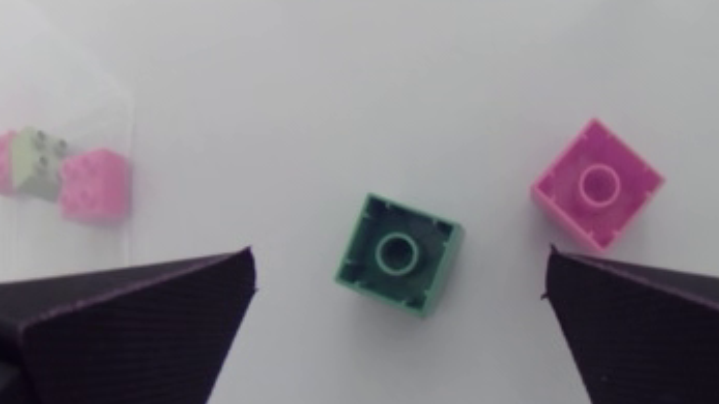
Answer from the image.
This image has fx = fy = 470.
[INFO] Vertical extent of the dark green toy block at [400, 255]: 2.1 cm
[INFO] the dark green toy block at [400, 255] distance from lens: 15.0 cm
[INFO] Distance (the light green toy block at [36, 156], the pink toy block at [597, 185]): 25.2 cm
